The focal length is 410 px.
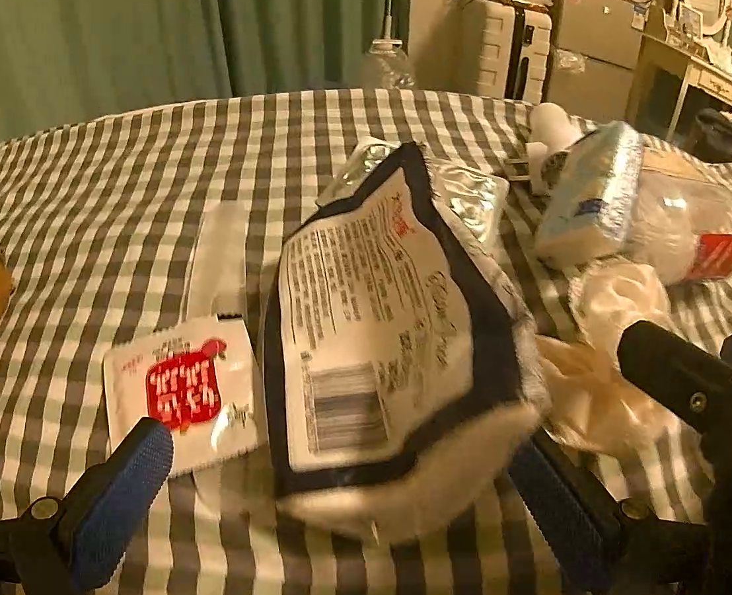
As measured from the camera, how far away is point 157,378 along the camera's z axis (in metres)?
0.139

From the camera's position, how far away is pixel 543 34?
113.6cm

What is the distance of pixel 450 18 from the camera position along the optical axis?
144.6 centimetres

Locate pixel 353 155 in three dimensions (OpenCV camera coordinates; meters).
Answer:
(-0.007, -0.087, 0.240)

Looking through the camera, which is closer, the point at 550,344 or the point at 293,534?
the point at 293,534

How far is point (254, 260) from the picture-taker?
188 millimetres

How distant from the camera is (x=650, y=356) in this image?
0.303 feet

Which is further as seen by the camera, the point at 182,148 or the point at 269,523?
the point at 182,148

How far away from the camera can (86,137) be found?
0.267 m

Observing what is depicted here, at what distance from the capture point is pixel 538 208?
0.222 meters

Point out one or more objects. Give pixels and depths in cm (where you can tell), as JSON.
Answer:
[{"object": "small fridge", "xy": [599, 33], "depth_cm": 110.0}, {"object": "pale suitcase", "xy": [507, 46], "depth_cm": 118.5}, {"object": "dark-bordered wipes pack", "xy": [388, 350], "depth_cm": 12.6}, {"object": "clear sleeve", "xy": [222, 251]}, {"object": "red-and-white sachet", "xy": [183, 390], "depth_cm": 13.5}]

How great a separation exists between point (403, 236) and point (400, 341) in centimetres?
3.7

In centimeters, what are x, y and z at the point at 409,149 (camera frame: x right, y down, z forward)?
(1.7, -5.5, 14.5)

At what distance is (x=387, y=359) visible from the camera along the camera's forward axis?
124 mm

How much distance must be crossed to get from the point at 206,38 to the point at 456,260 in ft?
6.322

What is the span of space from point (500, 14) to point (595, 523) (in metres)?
1.516

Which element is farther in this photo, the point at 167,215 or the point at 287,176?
the point at 287,176

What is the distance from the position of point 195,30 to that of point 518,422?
1.922 metres
